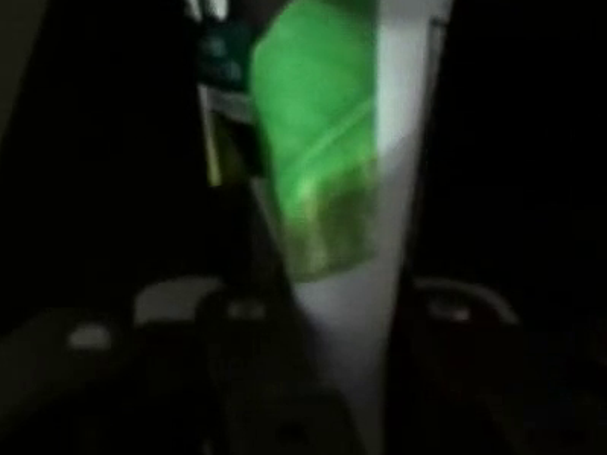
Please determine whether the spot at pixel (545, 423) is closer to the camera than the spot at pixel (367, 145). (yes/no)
Yes.

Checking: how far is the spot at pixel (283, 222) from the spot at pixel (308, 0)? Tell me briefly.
Best guess: 2.8 cm.

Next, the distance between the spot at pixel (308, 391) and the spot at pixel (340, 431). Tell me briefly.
Estimated: 0.7 cm.

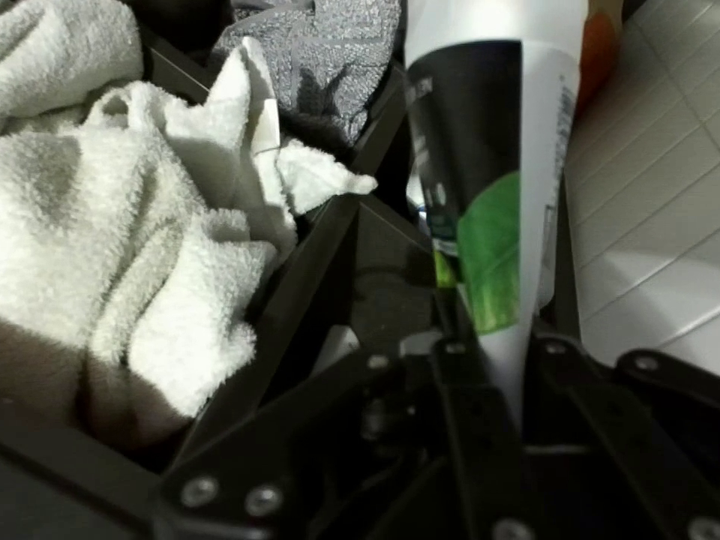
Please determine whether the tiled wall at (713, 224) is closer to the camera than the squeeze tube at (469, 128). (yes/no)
No.

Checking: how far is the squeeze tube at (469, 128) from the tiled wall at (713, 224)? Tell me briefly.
Best guess: 35.6 cm.

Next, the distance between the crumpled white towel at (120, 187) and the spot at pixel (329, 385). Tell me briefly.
Estimated: 17.1 cm.

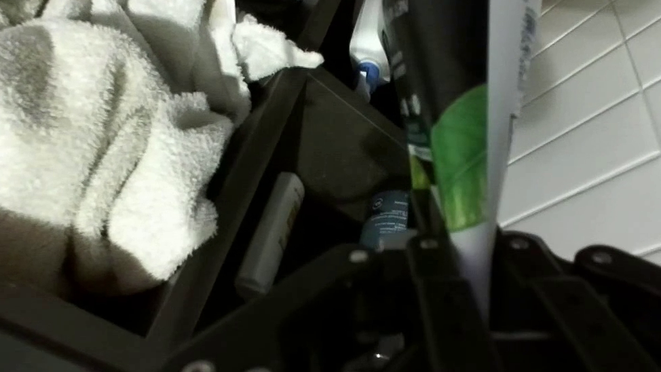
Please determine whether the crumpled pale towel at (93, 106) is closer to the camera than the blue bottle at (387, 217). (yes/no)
Yes.

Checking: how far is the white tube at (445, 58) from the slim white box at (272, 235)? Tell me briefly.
Best guess: 33.0 cm.

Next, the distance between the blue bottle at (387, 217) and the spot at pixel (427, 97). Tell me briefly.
Estimated: 30.1 cm.

